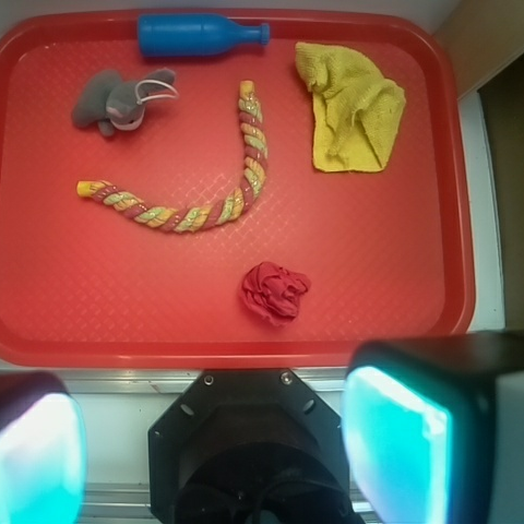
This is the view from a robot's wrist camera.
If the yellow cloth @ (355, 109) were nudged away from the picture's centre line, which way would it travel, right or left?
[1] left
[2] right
2
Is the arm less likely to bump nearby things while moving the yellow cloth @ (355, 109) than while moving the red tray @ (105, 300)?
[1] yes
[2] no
1
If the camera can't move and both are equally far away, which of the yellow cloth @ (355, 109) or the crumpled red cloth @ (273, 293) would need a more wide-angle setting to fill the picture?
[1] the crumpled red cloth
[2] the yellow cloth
2
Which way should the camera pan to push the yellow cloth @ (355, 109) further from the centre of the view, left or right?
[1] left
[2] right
1
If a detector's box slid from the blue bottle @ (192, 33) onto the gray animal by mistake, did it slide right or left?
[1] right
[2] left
2
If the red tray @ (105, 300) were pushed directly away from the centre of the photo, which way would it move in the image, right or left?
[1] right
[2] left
2
